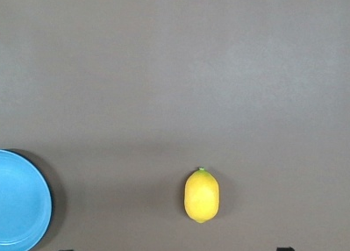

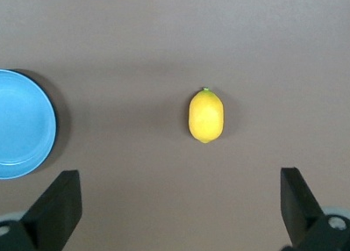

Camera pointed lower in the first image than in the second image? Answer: no
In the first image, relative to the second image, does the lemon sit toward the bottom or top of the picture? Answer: bottom
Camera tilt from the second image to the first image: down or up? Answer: up
